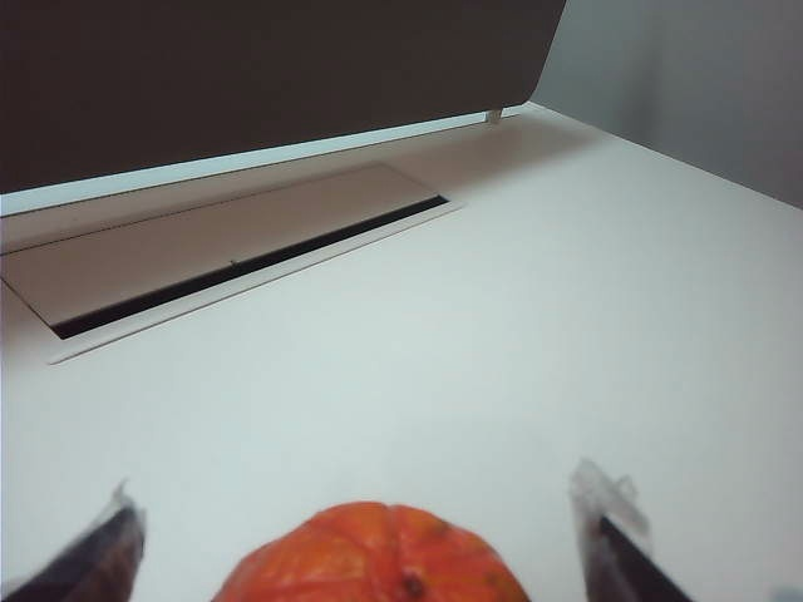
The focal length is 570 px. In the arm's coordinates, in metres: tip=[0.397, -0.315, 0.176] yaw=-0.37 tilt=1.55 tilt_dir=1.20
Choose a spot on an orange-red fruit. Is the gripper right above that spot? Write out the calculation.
Orange-red fruit: at (360, 551)
Where the gripper would land: (351, 560)
Offset right in the image ≈ 0.001 m
Offset up in the image ≈ 0.003 m
Image right, in the arm's axes = (cos(yaw), sin(yaw)) = (cos(-0.37), sin(-0.37)) = (0.932, -0.362)
Image up, in the arm's axes = (-sin(yaw), cos(yaw)) = (0.362, 0.932)
Move = offset right × image right + offset up × image up = 0.001 × (0.932, -0.362) + 0.003 × (0.362, 0.932) = (0.002, 0.002) m
Target = tip + move = (0.397, -0.315) + (0.002, 0.002) = (0.399, -0.313) m
Length of the move = √(0.002² + 0.002²) = 0.003 m
Lined up (within 0.02 m)? 0.003 < 0.02, so yes
